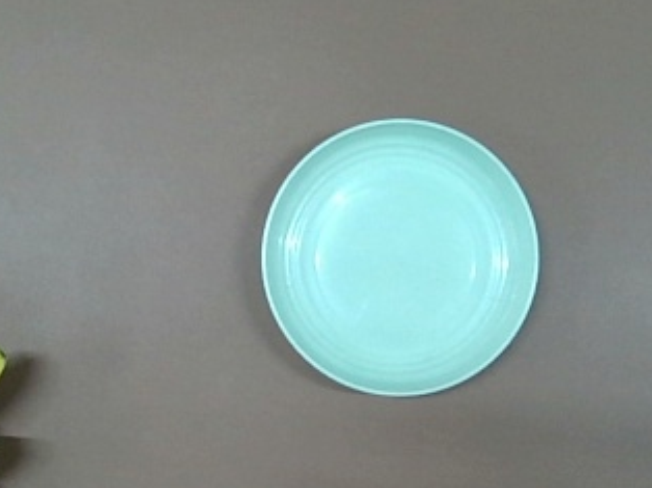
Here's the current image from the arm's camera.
Input: Give me the width of the mint-green plate located at (401, 233), please.
Output: 198 millimeters.
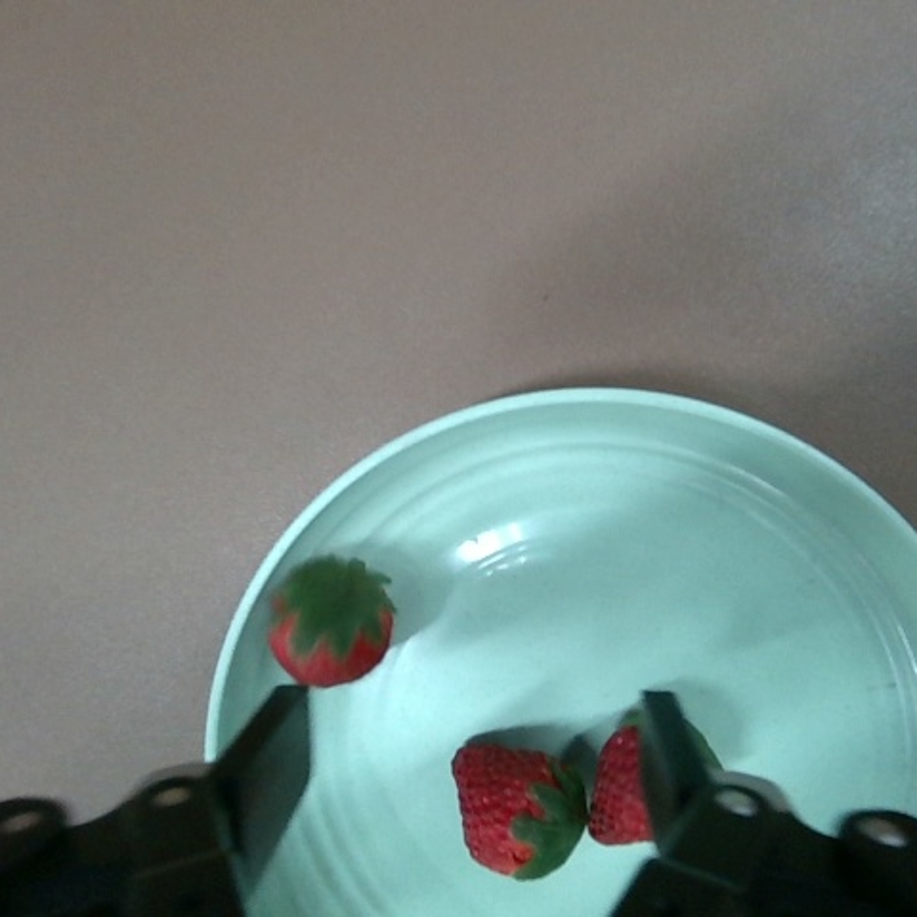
Input: Give me the width of the strawberry located at (331, 631), please.
Output: 29 millimeters.
